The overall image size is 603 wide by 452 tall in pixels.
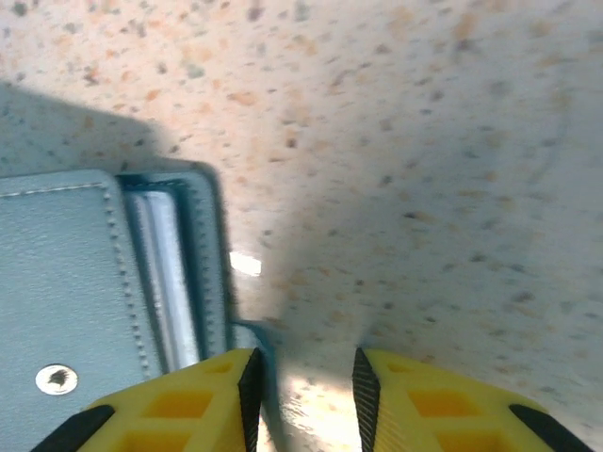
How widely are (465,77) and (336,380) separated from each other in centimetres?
7.7

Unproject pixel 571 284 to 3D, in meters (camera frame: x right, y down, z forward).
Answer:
(0.054, 0.011, 0.074)

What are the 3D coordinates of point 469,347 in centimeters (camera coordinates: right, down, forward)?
(3.8, 2.7, 8.4)

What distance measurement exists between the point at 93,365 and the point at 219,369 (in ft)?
0.149

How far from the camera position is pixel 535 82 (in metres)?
0.065

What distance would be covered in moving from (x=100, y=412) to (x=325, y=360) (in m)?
0.053

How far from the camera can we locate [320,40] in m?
0.073

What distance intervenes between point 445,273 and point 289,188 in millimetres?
39

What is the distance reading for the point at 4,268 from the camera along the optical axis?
3.64 inches

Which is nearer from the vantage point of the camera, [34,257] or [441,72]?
[441,72]

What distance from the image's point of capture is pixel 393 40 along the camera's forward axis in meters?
0.069

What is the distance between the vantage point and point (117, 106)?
91 mm

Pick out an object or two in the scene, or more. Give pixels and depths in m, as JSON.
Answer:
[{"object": "card holder", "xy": [75, 282], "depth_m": 0.092}]

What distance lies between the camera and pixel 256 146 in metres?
0.084

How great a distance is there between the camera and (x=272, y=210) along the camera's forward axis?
0.287ft

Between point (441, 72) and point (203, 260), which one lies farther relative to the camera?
point (203, 260)

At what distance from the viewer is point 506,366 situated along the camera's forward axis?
8.3 cm
